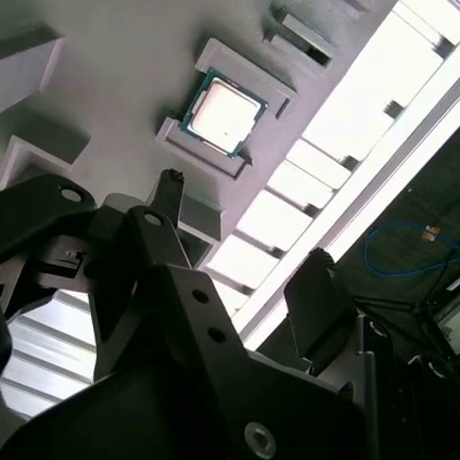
Determine whether the cpu is narrower than 7.3 cm. Yes.
depth of the cpu
(Unit: cm) 23.8 cm.
